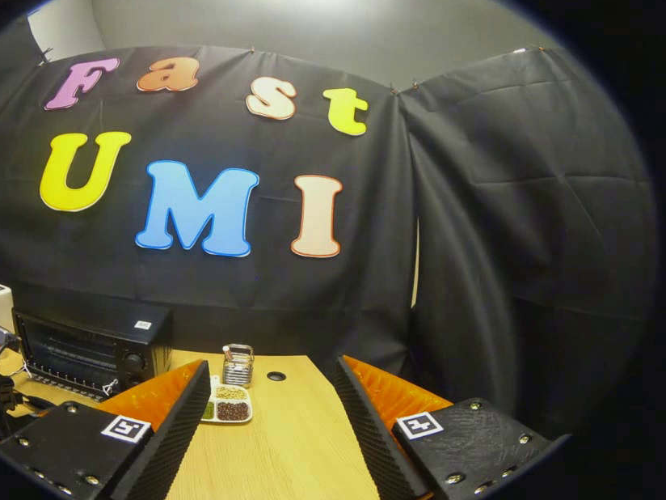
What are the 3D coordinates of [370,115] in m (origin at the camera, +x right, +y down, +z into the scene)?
(0.176, -0.577, 0.867)

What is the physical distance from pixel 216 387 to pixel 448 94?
1296mm

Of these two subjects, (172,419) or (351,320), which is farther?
(351,320)

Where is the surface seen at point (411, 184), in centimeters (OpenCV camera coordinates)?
(30.2, -27.0, 90.3)

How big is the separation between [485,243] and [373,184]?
0.430 meters

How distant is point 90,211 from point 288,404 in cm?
78.9

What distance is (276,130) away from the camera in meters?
0.705

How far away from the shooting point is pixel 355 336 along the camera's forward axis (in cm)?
83.1

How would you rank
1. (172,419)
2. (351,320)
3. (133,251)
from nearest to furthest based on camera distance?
(172,419), (133,251), (351,320)

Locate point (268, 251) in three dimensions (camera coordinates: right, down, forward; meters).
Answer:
(-0.178, 0.004, 0.703)

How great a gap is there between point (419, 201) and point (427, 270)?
280 millimetres

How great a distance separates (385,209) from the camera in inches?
34.02

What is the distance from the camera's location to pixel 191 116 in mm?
589

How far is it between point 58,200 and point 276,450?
92.8cm

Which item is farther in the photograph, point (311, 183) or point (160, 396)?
point (311, 183)

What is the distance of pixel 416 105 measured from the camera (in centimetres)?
88.6

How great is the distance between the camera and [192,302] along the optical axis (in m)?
0.616

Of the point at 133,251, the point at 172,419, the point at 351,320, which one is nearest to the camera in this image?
the point at 172,419

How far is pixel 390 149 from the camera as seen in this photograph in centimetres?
89.0

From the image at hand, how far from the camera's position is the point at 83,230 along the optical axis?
0.467 meters

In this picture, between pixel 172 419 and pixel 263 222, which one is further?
pixel 263 222

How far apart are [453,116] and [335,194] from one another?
0.583 metres

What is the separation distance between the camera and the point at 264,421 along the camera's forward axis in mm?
400
